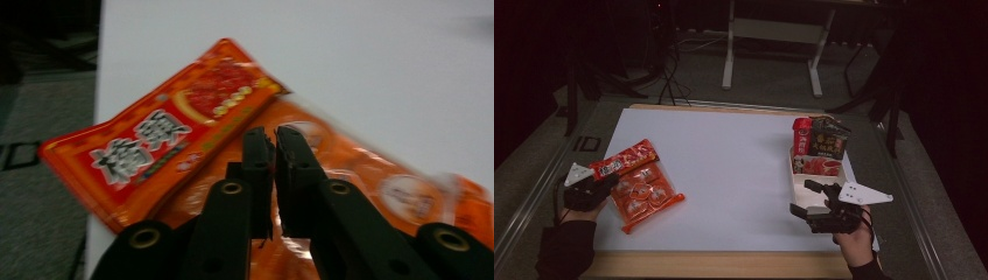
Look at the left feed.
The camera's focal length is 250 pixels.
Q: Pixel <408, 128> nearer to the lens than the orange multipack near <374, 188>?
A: No.
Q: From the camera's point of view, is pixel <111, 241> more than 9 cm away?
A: Yes.
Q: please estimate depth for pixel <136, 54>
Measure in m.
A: Approximately 0.264 m.
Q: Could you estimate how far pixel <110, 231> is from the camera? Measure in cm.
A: Approximately 15.0 cm.
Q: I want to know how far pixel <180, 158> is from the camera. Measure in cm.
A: Approximately 17.8 cm.
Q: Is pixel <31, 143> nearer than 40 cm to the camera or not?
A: No.
